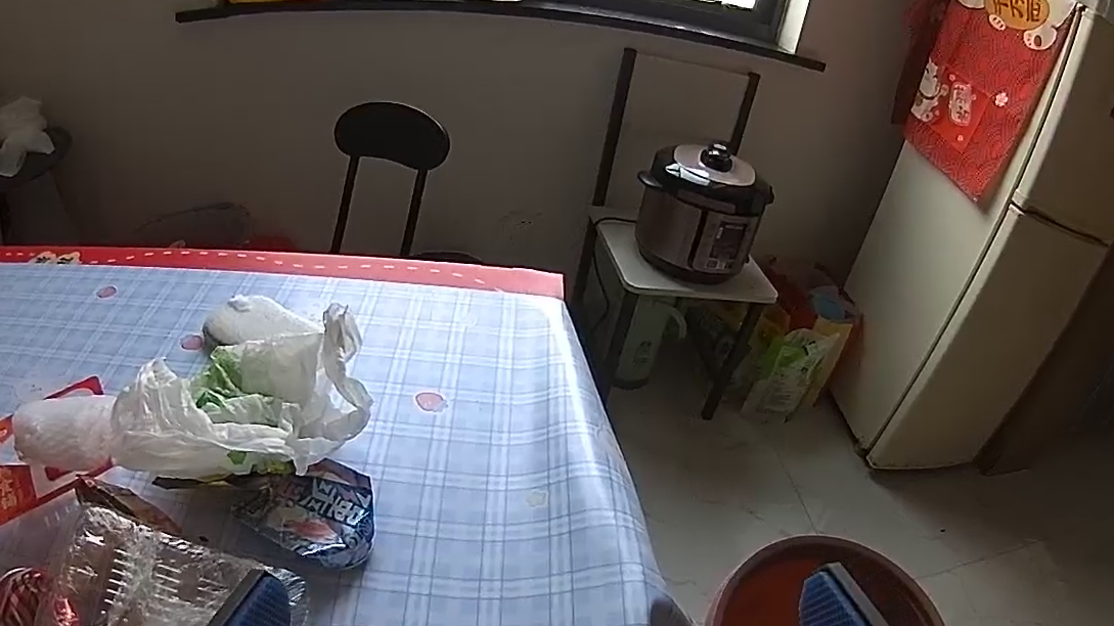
If this photo were rotated 180 degrees, would the rice cooker end up to the right or left of the blue wrapper?
Answer: Left.
Would nudging the blue wrapper rightward in the camera's view give it more room from the rice cooker?
Answer: No.
Judging sizes from this photo as if everything were the same distance away, would you overestimate or underestimate the size of the blue wrapper relative to the rice cooker?
Answer: Overestimate.
With equal real widths, which would appear narrower in the image: the blue wrapper or the rice cooker?
Answer: The rice cooker.
